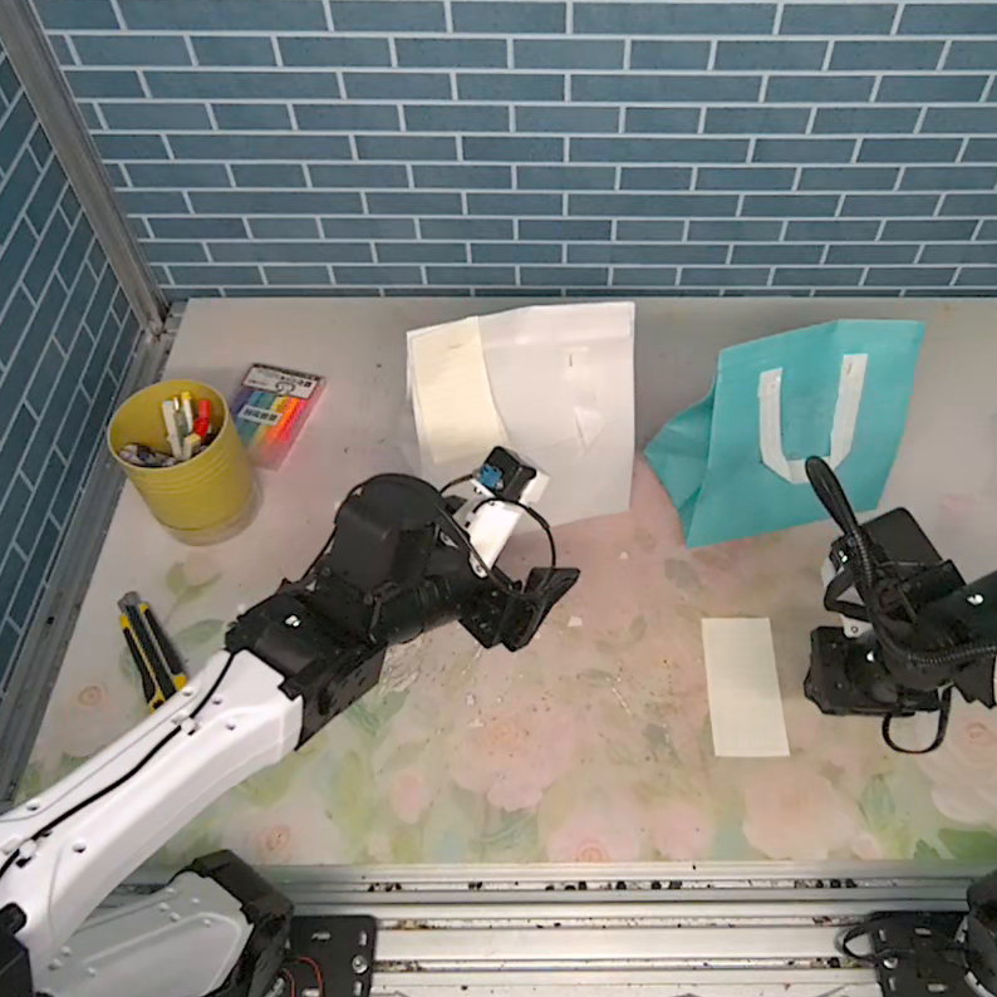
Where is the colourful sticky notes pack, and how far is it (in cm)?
(273, 407), 111.1 cm
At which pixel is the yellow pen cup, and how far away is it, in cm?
(177, 441), 95.1 cm
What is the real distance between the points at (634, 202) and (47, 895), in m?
0.916
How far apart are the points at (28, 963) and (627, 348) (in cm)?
68.1
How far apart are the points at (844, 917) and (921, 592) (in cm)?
32.9
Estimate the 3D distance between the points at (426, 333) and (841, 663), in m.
0.462
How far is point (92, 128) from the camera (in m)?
1.053
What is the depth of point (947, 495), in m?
1.047
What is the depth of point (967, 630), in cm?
58.6
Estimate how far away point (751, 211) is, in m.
1.150
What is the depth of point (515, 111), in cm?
104.6
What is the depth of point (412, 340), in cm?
85.5
